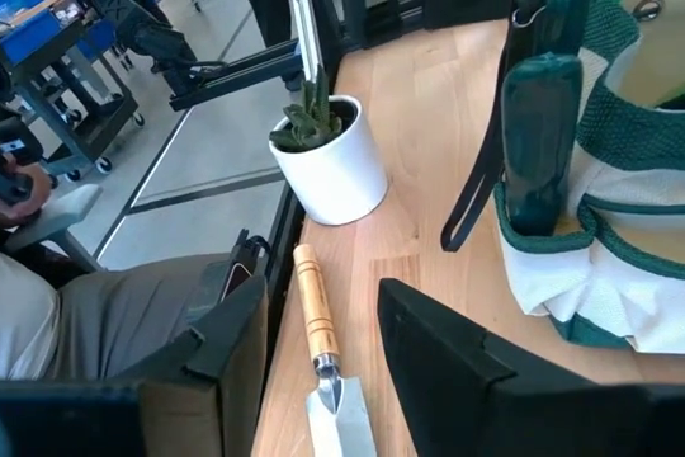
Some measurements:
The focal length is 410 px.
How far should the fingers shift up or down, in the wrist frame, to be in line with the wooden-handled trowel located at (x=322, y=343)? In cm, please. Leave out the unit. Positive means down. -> 9.5
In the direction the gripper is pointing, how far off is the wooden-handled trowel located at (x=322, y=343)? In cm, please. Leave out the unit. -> 10.7
